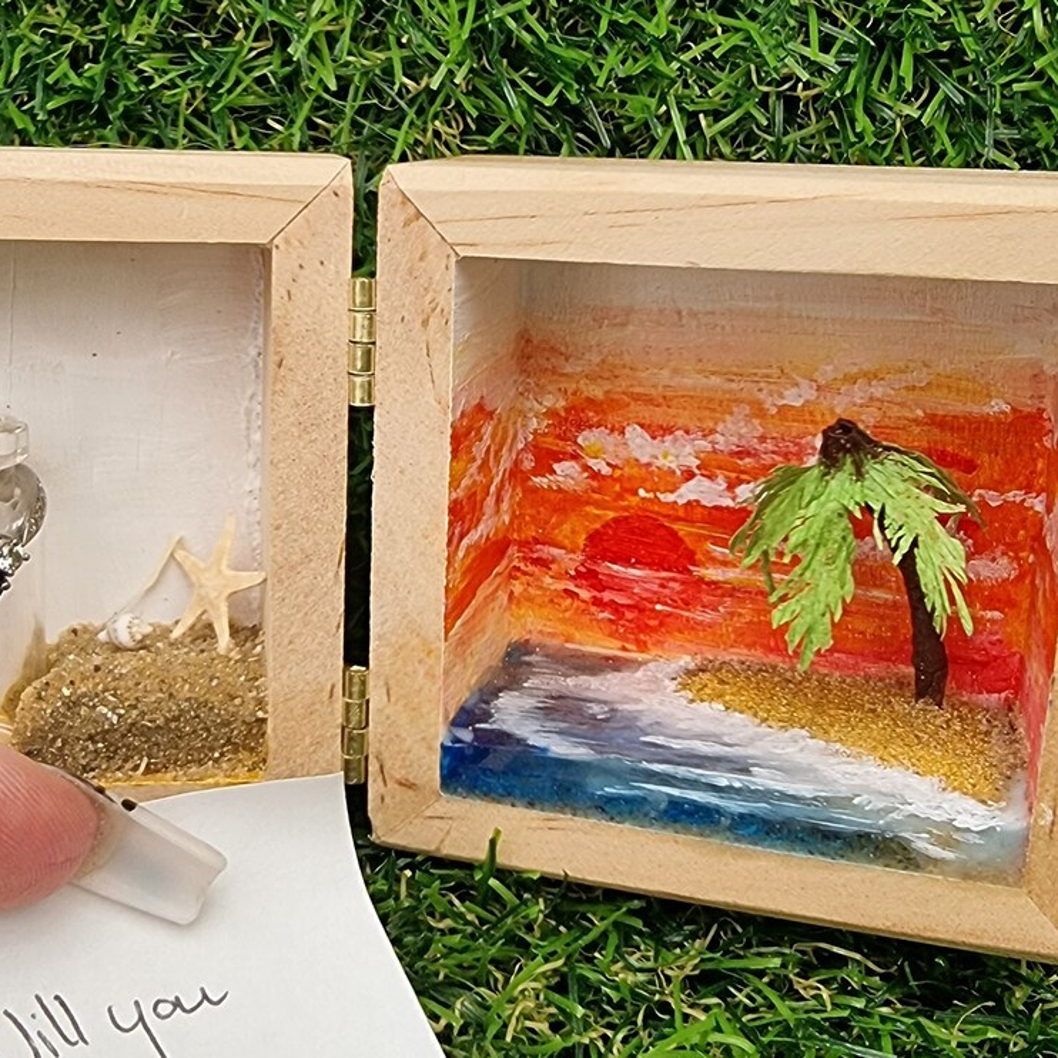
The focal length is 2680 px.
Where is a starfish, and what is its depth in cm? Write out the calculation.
Position in the image: (213, 588)
Endpoints: (221, 652), (231, 516)
Apparent size = √((231 - 221)² + (652 - 516)²) = 136 px
Actual size ≈ 1.5 cm
Distance from the camera = focal length × actual size / apparent size = 2680 × 1.5 / 136 = 29.6 cm
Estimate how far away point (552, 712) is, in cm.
28.4
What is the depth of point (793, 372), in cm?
28.3
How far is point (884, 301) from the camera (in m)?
0.278
